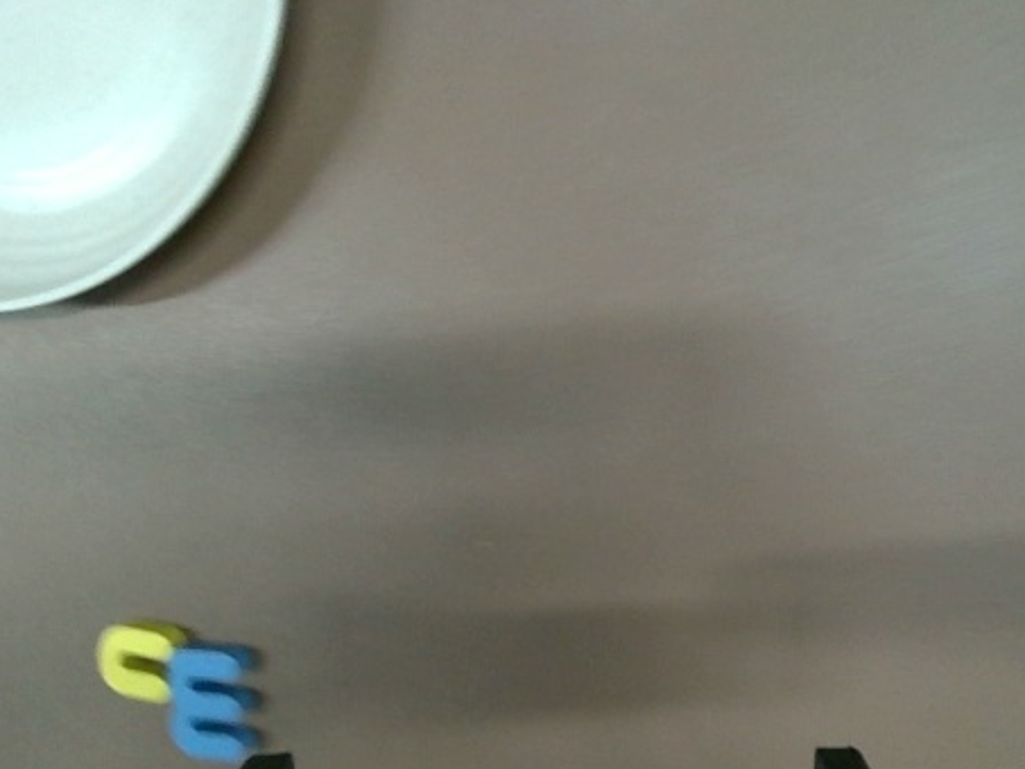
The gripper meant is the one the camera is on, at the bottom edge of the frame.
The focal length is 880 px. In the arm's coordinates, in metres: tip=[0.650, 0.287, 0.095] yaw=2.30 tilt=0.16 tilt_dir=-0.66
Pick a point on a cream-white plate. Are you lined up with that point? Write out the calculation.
Cream-white plate: pixel (46, 102)
Going straight down, the gripper lands at: (628, 597)
Error right in the image ≈ -0.171 m
Error up in the image ≈ 0.148 m
Image right, in the arm's axes = (cos(yaw), sin(yaw)) = (cos(2.30), sin(2.30)) = (-0.666, 0.746)
Image up, in the arm's axes = (-sin(yaw), cos(yaw)) = (-0.746, -0.666)
Move = error right × image right + error up × image up = -0.171 × (-0.666, 0.746) + 0.148 × (-0.746, -0.666) = (0.003, -0.226) m
Goal = tip + move = (0.650, 0.287) + (0.003, -0.226) = (0.653, 0.061) m
Length of the move = √(0.003² + (-0.226)²) = 0.226 m
Lined up (within 0.02 m)? 0.226 ≥ 0.02, so no
